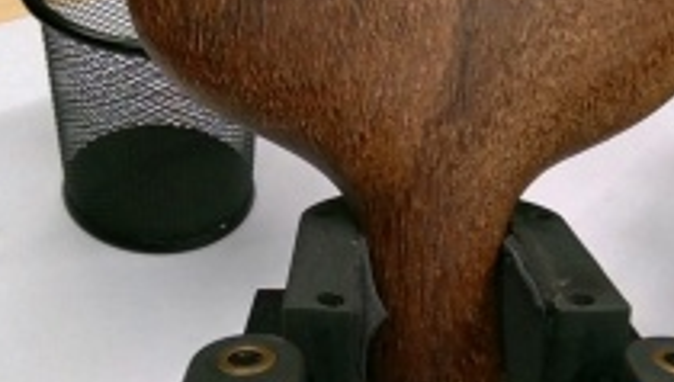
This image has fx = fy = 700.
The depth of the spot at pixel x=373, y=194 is 0.089 m.
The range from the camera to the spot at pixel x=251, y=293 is 0.287 m.
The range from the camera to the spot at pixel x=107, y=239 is 0.297 m.
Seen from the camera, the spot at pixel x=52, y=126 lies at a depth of 0.349 m.
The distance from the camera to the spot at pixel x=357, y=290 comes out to 0.080 m.
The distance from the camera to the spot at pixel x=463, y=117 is 0.086 m.
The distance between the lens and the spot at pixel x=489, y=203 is 0.087 m.
